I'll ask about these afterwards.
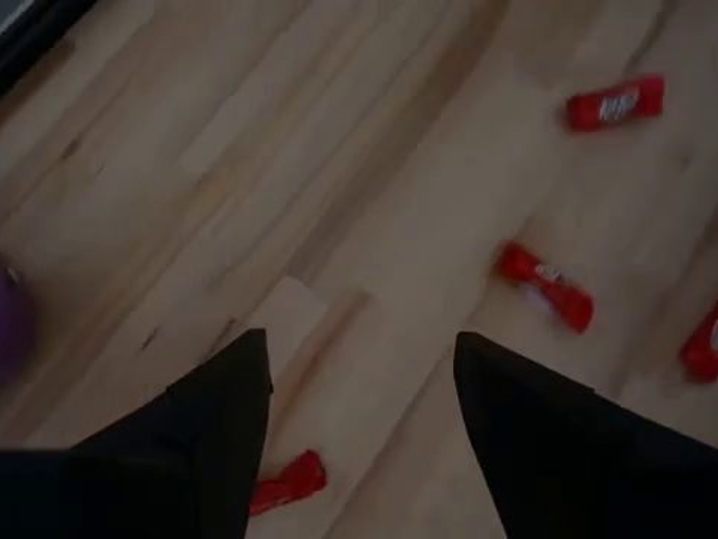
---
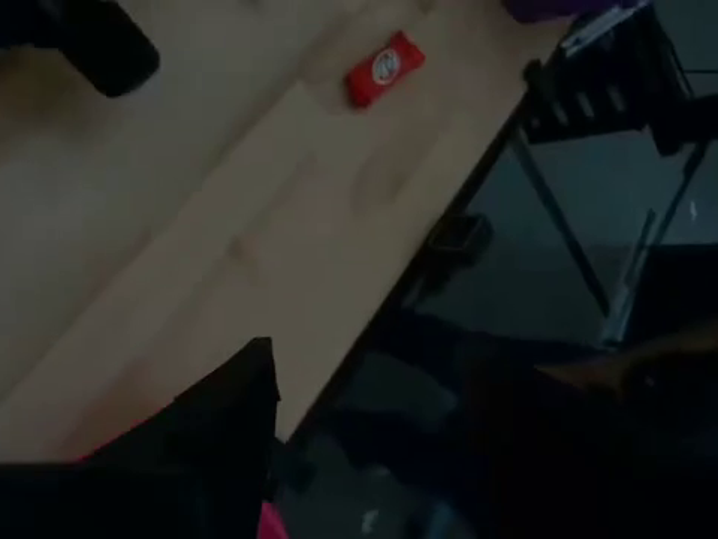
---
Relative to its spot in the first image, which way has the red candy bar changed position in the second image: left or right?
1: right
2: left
2
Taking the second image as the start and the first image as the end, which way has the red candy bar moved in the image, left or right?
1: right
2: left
1
